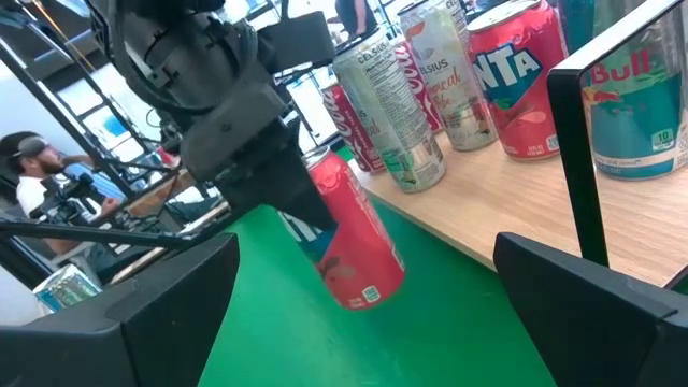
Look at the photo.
In the comparison between the white can at (x=369, y=71) and the red Coca-Cola can at (x=335, y=100), the closer to the camera is the white can.
Measured across, the white can at (x=369, y=71) comes to 5.2 cm.
End to end, the white can at (x=369, y=71) spans about 15.3 cm.
The red Coca-Cola can at (x=335, y=100) lies at a distance from the white can at (x=369, y=71) of about 10.5 cm.
